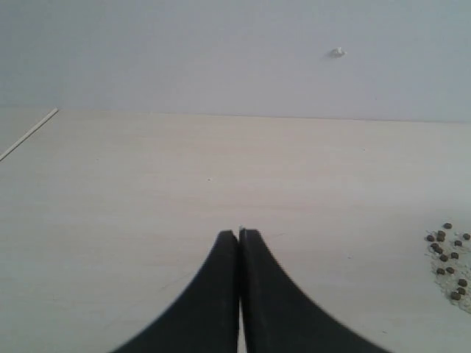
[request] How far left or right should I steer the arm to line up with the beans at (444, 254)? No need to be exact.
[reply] Best guess: 9 in right.
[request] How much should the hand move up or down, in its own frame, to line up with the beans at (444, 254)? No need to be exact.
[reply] You'd move 6 in down.
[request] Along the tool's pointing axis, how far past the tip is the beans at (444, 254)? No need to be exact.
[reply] It's 9 in.
